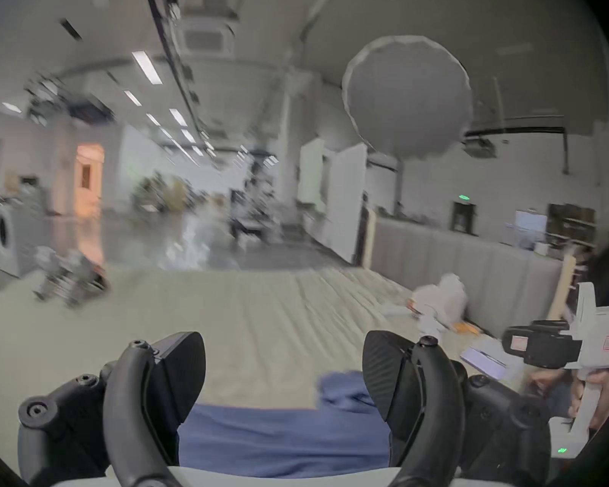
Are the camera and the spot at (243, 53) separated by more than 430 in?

Nope.

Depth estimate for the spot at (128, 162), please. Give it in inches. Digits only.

190.4

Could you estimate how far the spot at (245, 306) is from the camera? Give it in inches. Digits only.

29.6

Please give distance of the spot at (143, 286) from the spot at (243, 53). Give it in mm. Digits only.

6729

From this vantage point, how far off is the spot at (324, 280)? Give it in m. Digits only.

1.127

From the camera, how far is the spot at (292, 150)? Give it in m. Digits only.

5.922

